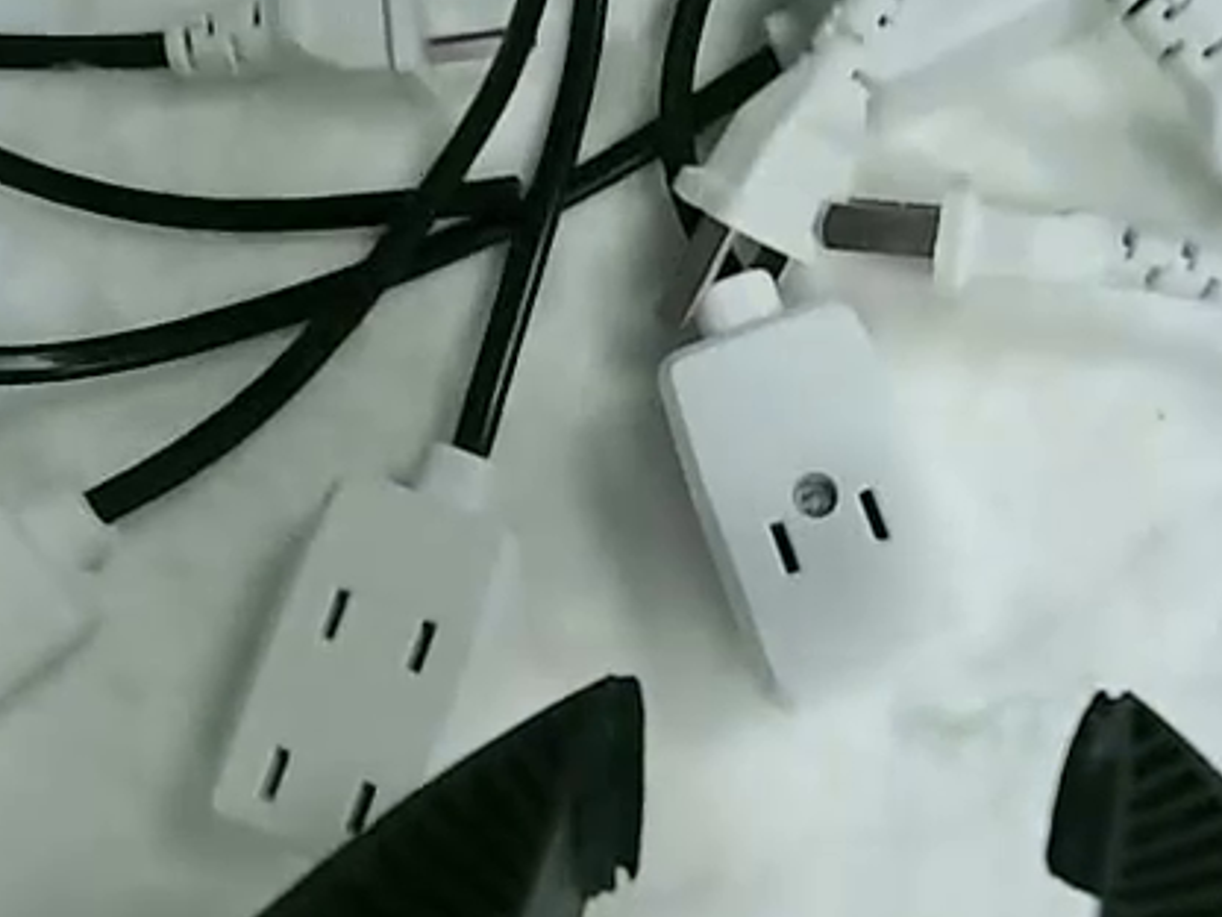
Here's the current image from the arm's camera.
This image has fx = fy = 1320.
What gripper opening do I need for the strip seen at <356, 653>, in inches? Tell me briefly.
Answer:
Best guess: 1 inch.
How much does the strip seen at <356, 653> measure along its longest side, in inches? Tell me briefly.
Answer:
I'd say 2 inches.
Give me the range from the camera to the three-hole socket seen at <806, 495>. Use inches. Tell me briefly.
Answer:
Looks like 7 inches.
